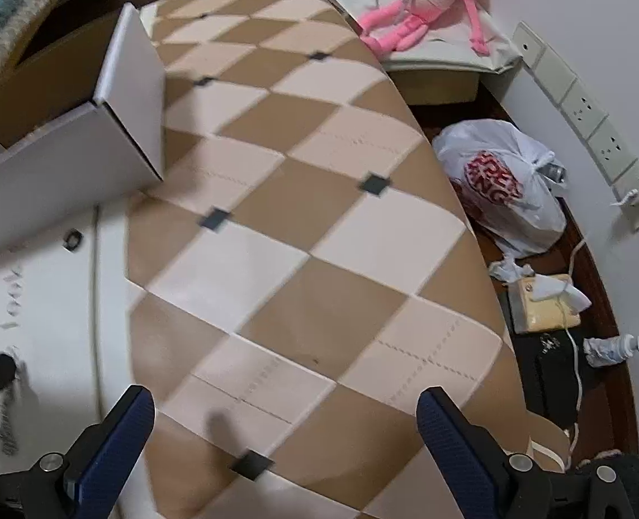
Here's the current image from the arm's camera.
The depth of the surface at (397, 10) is 61.3 centimeters.
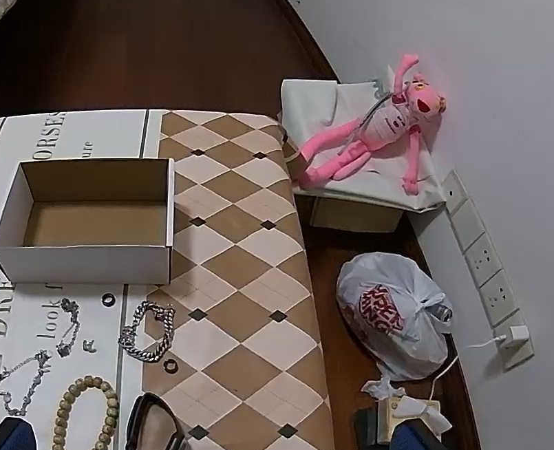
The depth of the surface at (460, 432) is 80.0 centimeters.
